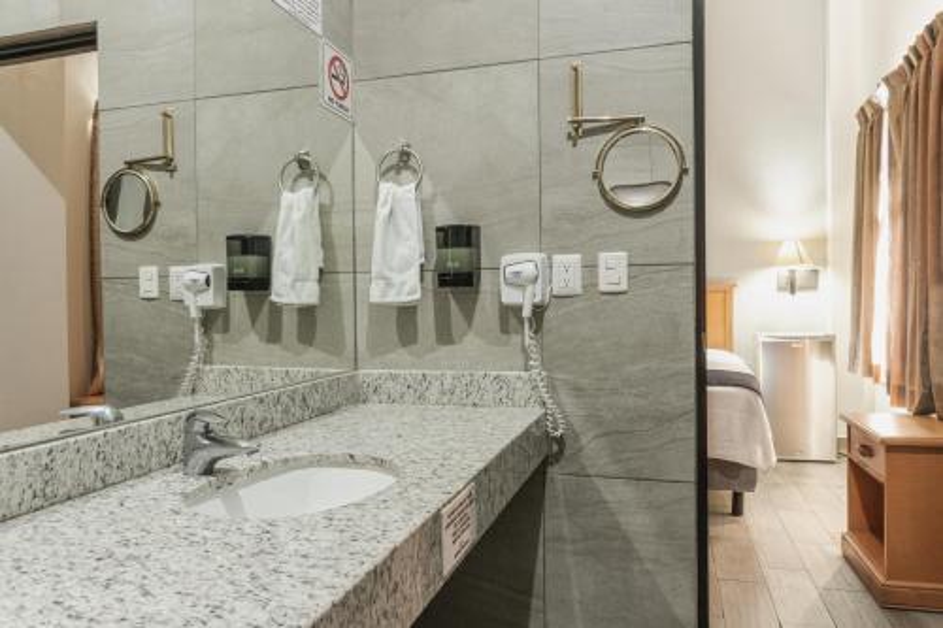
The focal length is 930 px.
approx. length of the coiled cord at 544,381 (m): 0.3
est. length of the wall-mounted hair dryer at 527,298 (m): 0.5
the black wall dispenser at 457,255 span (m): 0.2
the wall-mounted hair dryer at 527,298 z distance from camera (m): 2.5
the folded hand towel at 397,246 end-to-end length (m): 0.3
